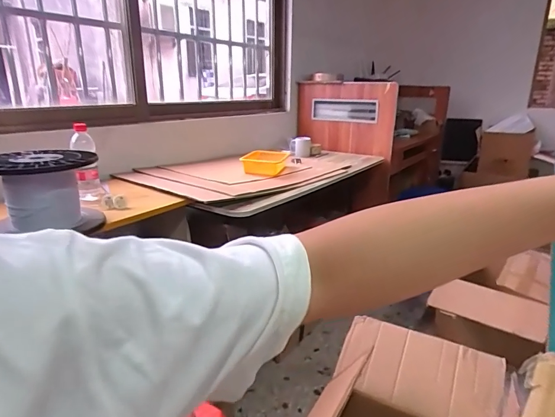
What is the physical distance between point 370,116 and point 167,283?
2.118 m

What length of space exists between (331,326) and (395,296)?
1.590 meters

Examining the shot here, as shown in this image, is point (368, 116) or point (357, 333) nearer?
point (357, 333)

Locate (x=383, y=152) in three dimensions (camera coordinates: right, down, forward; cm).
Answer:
(62.1, -32.7, 216.5)

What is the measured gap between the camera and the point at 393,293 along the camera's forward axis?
0.313 metres

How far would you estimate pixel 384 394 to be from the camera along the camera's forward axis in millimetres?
964

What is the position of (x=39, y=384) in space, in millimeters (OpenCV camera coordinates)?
(-118, 88, 187)

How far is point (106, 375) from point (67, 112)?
53.08 inches

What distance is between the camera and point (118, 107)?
1407 millimetres

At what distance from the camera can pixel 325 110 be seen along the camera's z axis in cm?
231.9

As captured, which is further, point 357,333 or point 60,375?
point 357,333

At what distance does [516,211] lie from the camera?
0.277 meters

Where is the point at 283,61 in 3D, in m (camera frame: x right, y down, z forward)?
(0.041, -0.941, 2.362)

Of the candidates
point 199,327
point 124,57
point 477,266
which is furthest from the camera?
point 124,57

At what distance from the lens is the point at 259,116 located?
6.930 feet

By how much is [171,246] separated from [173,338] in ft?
0.219

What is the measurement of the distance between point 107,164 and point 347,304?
54.94 inches

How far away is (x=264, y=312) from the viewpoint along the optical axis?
26.7cm

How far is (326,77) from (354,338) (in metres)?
1.651

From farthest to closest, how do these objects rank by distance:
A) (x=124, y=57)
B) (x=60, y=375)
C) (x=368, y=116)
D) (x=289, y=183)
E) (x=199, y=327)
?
(x=368, y=116)
(x=124, y=57)
(x=289, y=183)
(x=199, y=327)
(x=60, y=375)

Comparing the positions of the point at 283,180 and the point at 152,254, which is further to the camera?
the point at 283,180

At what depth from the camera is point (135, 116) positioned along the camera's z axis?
1472mm

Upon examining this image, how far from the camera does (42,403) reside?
0.627ft
